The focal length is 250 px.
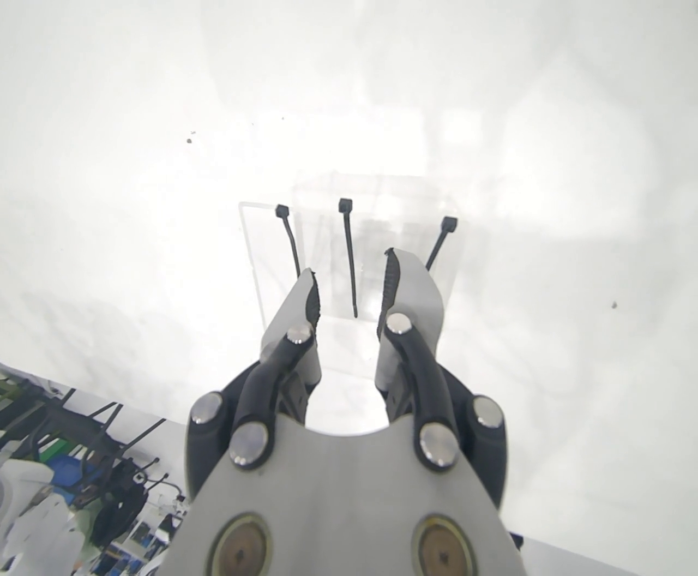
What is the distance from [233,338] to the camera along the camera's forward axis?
21.8 cm

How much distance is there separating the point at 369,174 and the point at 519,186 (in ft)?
0.21

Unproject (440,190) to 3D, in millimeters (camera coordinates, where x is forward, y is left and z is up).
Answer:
(111, -34, 36)

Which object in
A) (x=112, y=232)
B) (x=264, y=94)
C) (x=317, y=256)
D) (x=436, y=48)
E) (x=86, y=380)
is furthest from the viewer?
(x=86, y=380)

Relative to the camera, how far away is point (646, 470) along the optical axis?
15.4 cm

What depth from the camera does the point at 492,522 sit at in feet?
0.16

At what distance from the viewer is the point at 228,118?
0.12 meters

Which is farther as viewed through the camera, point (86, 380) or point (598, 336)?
point (86, 380)

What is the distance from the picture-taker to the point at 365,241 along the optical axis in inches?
5.33

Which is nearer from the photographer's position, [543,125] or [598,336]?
[543,125]

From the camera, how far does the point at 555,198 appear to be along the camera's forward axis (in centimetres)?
10.1

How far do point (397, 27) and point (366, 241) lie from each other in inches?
3.42

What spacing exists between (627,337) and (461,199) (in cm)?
11.1

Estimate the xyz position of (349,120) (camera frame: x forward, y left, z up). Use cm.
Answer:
(10.6, 0.7, 6.5)

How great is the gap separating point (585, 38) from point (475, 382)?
0.17 m

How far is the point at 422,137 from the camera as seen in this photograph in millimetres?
102

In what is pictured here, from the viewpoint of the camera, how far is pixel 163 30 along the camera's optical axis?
107 millimetres

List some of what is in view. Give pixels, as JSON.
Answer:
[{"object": "clear acrylic stand", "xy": [252, 244]}]
